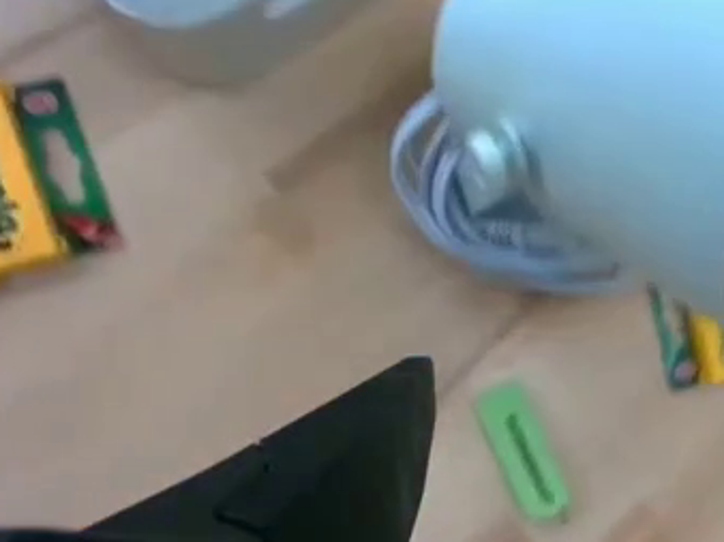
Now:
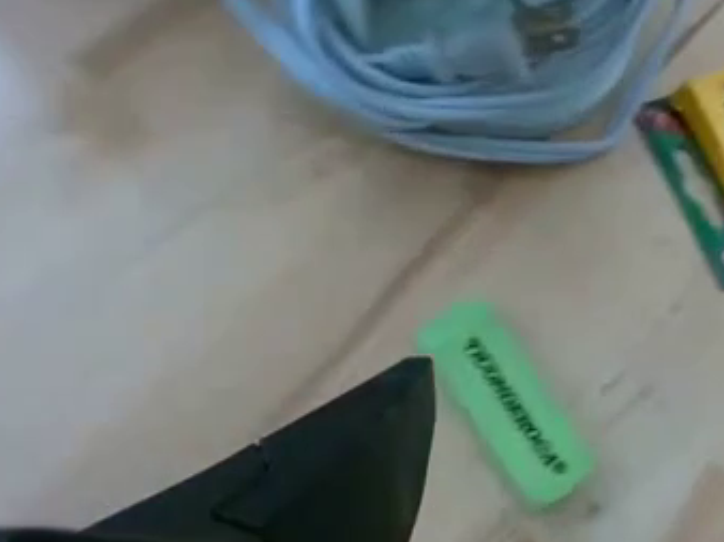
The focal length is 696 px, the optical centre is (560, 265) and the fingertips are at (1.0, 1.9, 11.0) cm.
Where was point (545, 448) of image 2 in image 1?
[542, 485]
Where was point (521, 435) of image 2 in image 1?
[529, 476]
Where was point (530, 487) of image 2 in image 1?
[529, 507]
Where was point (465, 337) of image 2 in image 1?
[506, 412]
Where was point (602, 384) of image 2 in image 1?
[583, 447]
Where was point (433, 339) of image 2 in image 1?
[484, 409]
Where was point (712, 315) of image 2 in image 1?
[660, 407]
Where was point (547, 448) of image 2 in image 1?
[543, 485]
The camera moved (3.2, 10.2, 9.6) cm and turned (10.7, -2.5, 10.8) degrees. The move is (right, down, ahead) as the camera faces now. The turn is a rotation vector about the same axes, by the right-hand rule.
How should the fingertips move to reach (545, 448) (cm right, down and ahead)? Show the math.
Same point in image 1: (542, 485)
Lens distortion: small
With the camera's turn undone = (542, 485) rotated by (-10.7, 2.5, -10.8) degrees = (630, 635)
Parallax in y = 635 - 448 = 187 px
Pixels from centre = 635 - 265 = 370 px
Depth = (focal length * move down - pixels from centre * move ahead) / parallax = (696 * 10.2 - 370 * 9.6) / 187 = (7099.2 - 3552) / 187 = 3547.2 / 187 = 19.0 cm
Right of the camera = (x - centre x) * depth / focal length = (545 - 560) * 19.0 / 696 = -0.4 cm
Down from the camera = (y - centre y) * depth / focal length = (448 - 265) * 19.0 / 696 = 5.0 cm
Offset = (right, down, depth) - fingertips = (-0.4, 5.0, 19.0) - (1.0, 1.9, 11.0) = (-1.4, 3.1, 8.0) cm
Between the fingers? no
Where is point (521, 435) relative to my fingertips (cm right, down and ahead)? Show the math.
Same point in image 1: (529, 476)
Lens distortion: small
With the camera's turn undone = (529, 476) rotated by (-10.7, 2.5, -10.8) degrees = (614, 627)
Parallax in y = 627 - 435 = 192 px
Pixels from centre = 627 - 265 = 362 px
Depth = (focal length * move down - pixels from centre * move ahead) / parallax = (696 * 10.2 - 362 * 9.6) / 192 = (7099.2 - 3475.2) / 192 = 3624 / 192 = 18.9 cm
Right of the camera = (x - centre x) * depth / focal length = (521 - 560) * 18.9 / 696 = -1.1 cm
Down from the camera = (y - centre y) * depth / focal length = (435 - 265) * 18.9 / 696 = 4.6 cm
Offset = (right, down, depth) - fingertips = (-1.1, 4.6, 18.9) - (1.0, 1.9, 11.0) = (-2.1, 2.7, 7.9) cm
Between the fingers? no
